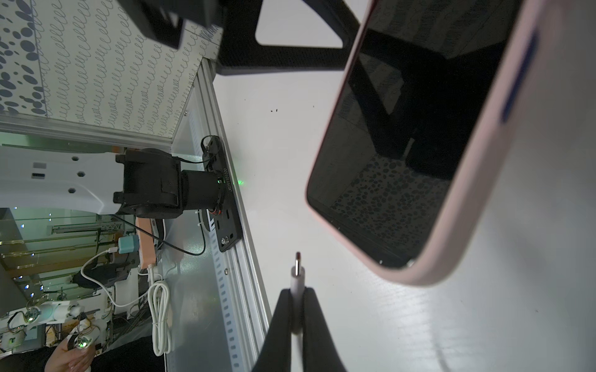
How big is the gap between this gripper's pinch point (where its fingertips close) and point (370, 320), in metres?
0.116

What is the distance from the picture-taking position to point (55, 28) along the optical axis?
0.367m

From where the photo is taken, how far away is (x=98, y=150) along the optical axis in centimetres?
53.7

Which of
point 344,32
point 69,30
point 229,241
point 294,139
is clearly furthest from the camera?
point 69,30

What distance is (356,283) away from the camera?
185 mm

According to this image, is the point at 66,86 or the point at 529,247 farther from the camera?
the point at 66,86

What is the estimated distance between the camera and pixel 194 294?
469 mm

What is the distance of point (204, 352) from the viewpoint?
16.33 inches

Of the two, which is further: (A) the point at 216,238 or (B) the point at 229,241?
(A) the point at 216,238

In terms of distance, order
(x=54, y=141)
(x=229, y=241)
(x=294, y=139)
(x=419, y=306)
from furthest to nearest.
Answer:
(x=54, y=141) > (x=229, y=241) > (x=294, y=139) > (x=419, y=306)

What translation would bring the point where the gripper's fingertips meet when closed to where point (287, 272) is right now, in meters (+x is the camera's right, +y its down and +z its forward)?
(-0.010, 0.050, 0.156)

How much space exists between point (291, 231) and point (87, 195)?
9.12 inches

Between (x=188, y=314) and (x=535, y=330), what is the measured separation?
0.584 m

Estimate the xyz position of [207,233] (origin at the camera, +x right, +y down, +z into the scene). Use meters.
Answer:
(-0.179, 0.097, 0.425)

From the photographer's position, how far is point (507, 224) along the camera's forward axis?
11.8 cm

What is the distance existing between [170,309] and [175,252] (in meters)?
0.152

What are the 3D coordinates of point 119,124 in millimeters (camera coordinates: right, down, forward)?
(-462, -143, 549)

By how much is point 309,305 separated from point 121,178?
29.3cm

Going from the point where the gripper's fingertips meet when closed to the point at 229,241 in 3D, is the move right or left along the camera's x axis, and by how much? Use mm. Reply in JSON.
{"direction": "left", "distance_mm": 109}

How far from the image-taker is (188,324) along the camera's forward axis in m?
0.492

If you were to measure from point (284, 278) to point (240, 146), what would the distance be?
204mm

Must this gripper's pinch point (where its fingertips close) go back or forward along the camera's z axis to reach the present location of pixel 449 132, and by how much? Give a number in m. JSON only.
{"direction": "back", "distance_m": 0.043}

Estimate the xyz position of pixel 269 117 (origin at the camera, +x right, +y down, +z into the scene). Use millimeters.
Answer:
(-35, -84, 289)

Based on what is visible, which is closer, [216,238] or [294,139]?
[294,139]

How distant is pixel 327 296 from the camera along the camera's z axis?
207mm

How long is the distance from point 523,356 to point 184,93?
67.1 cm

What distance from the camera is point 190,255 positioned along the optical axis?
494 mm
